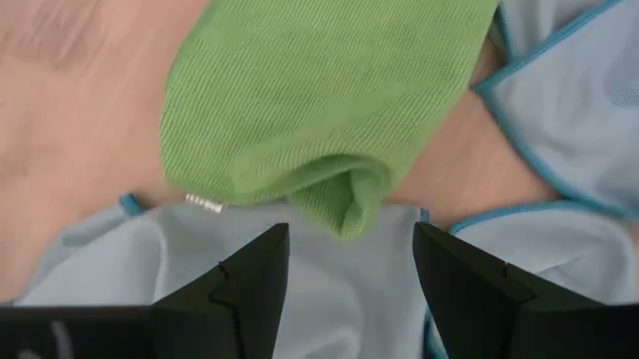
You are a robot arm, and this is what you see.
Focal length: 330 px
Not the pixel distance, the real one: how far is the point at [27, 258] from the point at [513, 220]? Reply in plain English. Straight-line distance, the point at [27, 258] to the point at [513, 220]: 28.4 centimetres.
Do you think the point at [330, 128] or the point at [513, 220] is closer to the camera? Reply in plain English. Of the point at [330, 128] and the point at [513, 220], nearest the camera position is the point at [330, 128].
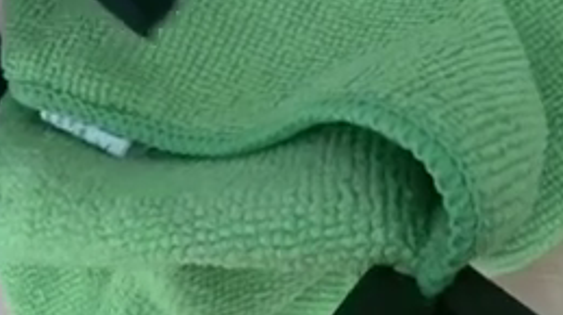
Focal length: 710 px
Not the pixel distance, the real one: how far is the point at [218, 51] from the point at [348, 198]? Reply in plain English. Straight-line distance, the point at [218, 51] to the point at [348, 198]: 4.7 centimetres.
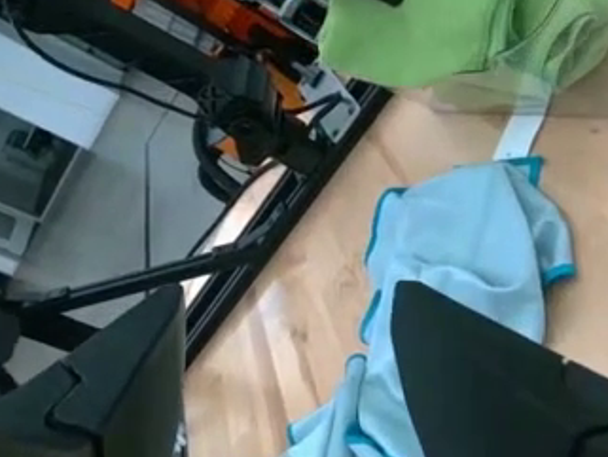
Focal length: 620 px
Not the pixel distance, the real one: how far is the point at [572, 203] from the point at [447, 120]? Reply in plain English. Straight-line distance, the point at [572, 203] to the point at [447, 120]: 17.9 centimetres.
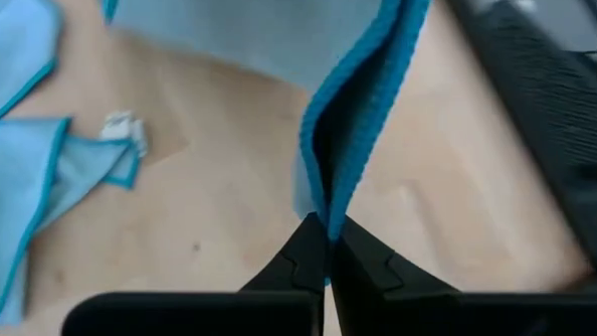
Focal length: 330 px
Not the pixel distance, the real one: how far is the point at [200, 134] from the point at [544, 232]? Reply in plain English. Straight-line distance, the point at [200, 134] to the point at [544, 232]: 35.1 centimetres.
